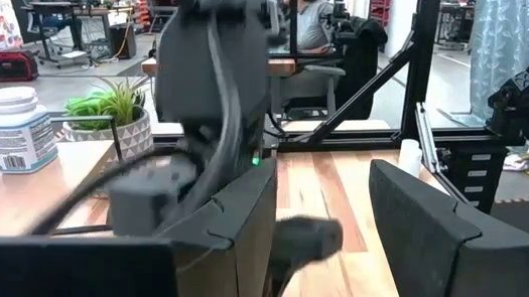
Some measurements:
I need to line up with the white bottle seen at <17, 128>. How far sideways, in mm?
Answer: 292 mm to the left.
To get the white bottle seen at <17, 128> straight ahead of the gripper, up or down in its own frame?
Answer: Down.
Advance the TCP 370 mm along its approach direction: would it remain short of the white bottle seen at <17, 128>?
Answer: No.
